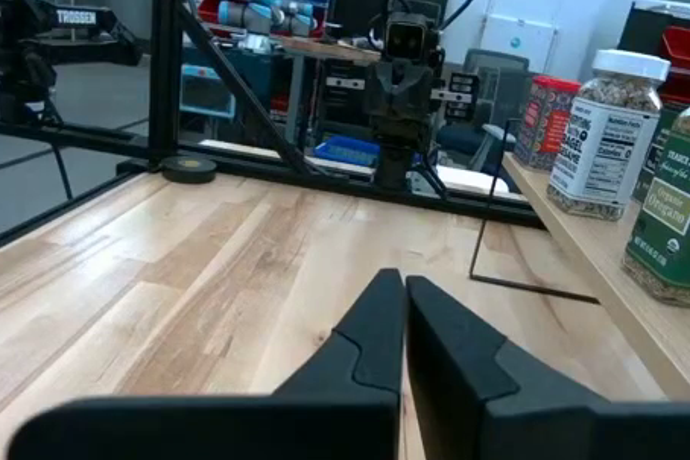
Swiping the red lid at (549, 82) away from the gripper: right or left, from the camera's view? Right
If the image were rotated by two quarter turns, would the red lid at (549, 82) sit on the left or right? Left
